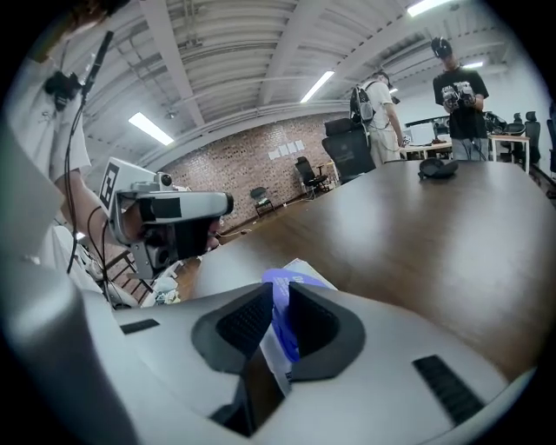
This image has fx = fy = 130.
- Which lies at a shorter distance from the camera: pixel (337, 136) or pixel (217, 156)?
- Pixel (337, 136) is closer.
- Seen from the camera, which is farther off, pixel (194, 131) or pixel (258, 111)?
- Farther: pixel (258, 111)
- Say which is more distant from the camera: pixel (185, 282) or pixel (392, 258).
- Pixel (185, 282) is the more distant one.
- Checking: how far is pixel (312, 202) from my camera right now in m?
- Roughly 0.54m from the viewpoint.
- What's the 3D distance pixel (312, 202) to pixel (194, 131) in m?
- Best guess: 3.27m.
